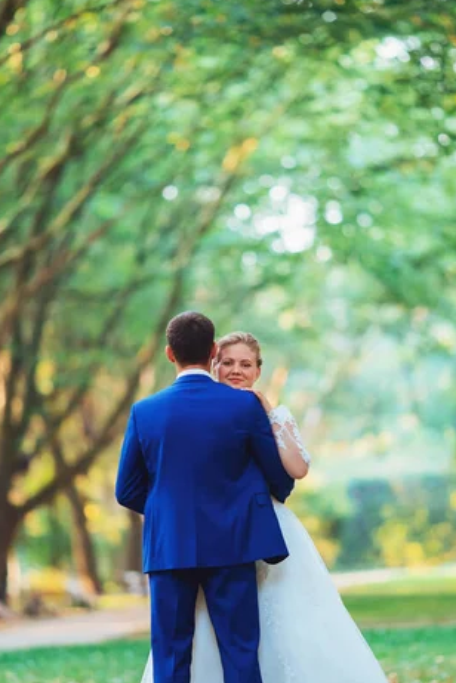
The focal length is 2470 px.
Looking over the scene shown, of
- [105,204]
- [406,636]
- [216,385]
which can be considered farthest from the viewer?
[105,204]

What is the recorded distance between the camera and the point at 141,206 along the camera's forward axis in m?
41.3

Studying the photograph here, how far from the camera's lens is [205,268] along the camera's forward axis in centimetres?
5149

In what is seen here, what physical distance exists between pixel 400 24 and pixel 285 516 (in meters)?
14.6

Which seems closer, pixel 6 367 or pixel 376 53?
pixel 376 53

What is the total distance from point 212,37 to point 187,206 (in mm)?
15582

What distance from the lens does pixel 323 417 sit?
79.3m

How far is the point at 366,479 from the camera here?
246ft

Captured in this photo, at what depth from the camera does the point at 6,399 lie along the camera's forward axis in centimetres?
4088

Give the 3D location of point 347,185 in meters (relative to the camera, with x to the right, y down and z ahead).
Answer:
(1.75, -2.30, 36.41)

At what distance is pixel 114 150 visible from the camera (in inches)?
1262

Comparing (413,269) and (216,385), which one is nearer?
(216,385)

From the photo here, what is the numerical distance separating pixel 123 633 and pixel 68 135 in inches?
317

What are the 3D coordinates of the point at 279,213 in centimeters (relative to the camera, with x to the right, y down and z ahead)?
(83, -208, 4023)

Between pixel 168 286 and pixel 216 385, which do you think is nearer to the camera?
pixel 216 385

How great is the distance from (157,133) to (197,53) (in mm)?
7541

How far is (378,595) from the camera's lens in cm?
4458

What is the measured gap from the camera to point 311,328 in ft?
180

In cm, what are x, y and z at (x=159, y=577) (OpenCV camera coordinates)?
(-29, 101, 1054)

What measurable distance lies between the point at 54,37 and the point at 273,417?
50.3ft

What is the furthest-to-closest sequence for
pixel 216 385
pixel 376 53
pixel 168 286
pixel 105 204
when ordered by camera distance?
pixel 168 286 → pixel 105 204 → pixel 376 53 → pixel 216 385

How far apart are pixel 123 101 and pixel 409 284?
1306 centimetres

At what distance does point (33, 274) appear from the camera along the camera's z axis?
125ft
